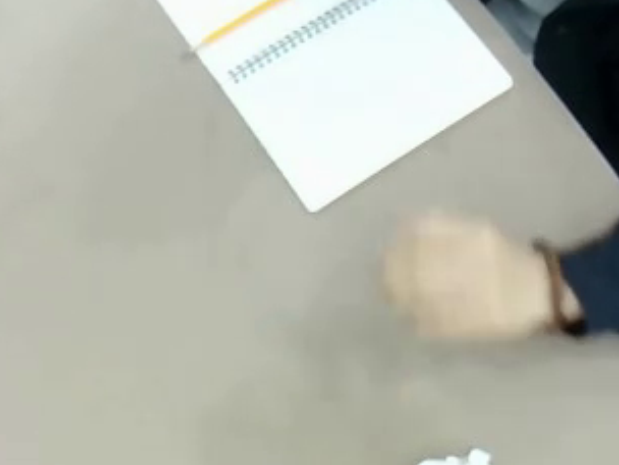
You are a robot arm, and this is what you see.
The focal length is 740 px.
* **pixel (522,62) distance from viewpoint:** 24.7 inches
* **pixel (569,62) camera range:** 27.6 inches
* **pixel (68,98) camera distance:** 25.2 inches
* **pixel (475,88) range from camera:** 24.4 inches
